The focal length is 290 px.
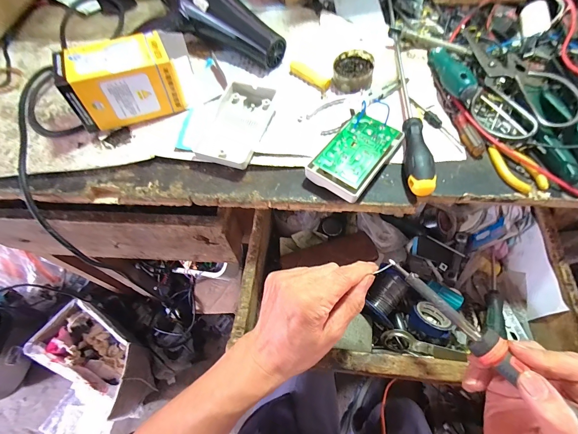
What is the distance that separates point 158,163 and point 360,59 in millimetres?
299

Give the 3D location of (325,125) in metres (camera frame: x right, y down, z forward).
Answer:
(0.047, -0.118, 0.373)

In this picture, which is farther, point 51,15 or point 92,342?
point 92,342

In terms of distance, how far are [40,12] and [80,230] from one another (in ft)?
1.38

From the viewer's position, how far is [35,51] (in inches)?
18.47

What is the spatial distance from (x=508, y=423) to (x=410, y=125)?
0.990ft

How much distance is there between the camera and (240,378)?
0.27 m

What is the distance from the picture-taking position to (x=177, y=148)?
13.47 inches

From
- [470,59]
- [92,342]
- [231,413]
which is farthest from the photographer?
[92,342]

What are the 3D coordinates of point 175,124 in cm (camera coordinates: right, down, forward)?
(-14.3, -11.7, 36.4)

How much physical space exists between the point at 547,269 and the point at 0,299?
4.456 feet

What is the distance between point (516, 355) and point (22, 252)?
119.6cm

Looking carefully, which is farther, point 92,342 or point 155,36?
point 92,342

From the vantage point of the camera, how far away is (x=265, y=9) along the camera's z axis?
49.1 centimetres

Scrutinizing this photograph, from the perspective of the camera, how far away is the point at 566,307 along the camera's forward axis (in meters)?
0.34

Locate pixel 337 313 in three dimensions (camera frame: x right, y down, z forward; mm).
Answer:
(44, 88, 260)

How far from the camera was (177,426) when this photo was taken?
265 millimetres

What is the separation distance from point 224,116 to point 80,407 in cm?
103.6

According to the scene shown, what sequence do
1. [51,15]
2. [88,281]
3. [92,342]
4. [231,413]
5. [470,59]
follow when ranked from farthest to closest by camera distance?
1. [88,281]
2. [92,342]
3. [51,15]
4. [470,59]
5. [231,413]

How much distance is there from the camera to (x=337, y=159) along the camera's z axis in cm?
30.6

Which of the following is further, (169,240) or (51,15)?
(51,15)

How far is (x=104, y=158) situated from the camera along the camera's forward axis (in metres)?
0.34

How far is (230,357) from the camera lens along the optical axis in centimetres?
28.9
